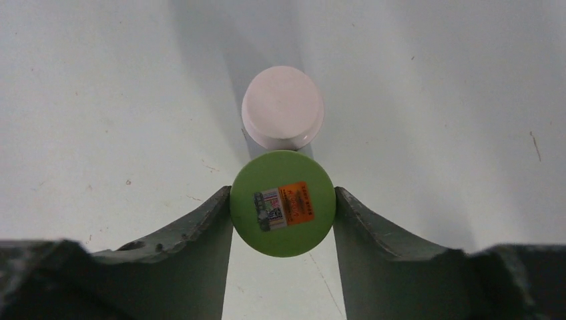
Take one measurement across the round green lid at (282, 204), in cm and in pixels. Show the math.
Actual span: about 4.9 cm
Opposite edges: (282, 151), (282, 257)
Apparent span = 257 - 151 = 106 px
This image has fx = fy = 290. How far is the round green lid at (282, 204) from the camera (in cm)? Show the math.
Depth = focal length * actual span / apparent span = 290 * 4.9 / 106 = 13.4 cm
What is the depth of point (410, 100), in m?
0.236
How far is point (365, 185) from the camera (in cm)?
23.6
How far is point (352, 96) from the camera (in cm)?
23.6
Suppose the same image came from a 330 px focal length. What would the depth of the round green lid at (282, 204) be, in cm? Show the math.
Depth = focal length * actual span / apparent span = 330 * 4.9 / 106 = 15.3 cm
